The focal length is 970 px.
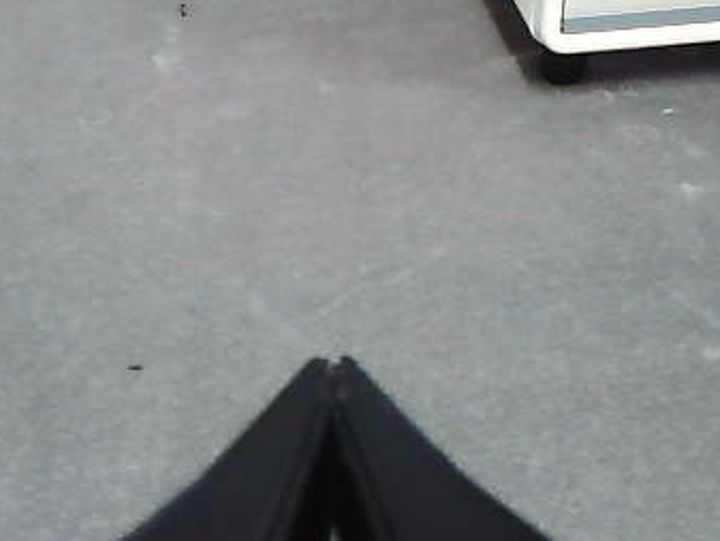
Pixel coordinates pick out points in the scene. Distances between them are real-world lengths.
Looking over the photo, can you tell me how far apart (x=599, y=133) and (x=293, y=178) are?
118 mm

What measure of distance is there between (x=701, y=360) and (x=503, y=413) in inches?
2.39

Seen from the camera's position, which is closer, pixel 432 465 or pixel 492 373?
pixel 432 465

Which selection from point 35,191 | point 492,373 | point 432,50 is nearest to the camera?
point 492,373

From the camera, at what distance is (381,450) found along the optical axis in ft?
0.336

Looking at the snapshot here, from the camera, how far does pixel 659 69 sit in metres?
0.403

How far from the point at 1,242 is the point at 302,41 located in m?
0.172

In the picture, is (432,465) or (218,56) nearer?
(432,465)

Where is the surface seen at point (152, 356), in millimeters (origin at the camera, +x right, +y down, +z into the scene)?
(-61, 25, 289)

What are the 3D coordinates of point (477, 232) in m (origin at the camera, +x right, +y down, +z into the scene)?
(0.040, -0.013, 0.327)

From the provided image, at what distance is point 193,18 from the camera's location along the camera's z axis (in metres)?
0.458

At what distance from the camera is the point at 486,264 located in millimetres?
315

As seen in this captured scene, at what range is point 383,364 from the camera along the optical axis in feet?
0.930

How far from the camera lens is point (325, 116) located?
0.387 meters

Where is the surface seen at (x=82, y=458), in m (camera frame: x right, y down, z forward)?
(-0.074, 0.050, 0.261)

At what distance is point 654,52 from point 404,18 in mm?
113

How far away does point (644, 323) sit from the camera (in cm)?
29.2

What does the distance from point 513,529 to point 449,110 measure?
1.022 ft

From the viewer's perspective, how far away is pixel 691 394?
0.272m

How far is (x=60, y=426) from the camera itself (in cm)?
27.0

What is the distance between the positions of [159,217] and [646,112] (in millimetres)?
192

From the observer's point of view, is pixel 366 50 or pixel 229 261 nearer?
pixel 229 261

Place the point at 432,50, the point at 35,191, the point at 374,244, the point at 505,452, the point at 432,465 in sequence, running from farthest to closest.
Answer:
the point at 432,50, the point at 35,191, the point at 374,244, the point at 505,452, the point at 432,465
